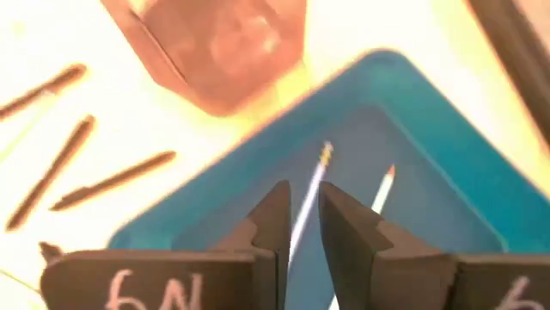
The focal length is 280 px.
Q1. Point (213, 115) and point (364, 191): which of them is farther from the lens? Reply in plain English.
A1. Point (213, 115), by depth.

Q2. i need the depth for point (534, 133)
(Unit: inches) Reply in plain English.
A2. About 8.7 in from the camera.

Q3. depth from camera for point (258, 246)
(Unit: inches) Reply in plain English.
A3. Maybe 2.4 in.

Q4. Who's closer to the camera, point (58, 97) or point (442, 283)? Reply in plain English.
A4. It's point (442, 283).

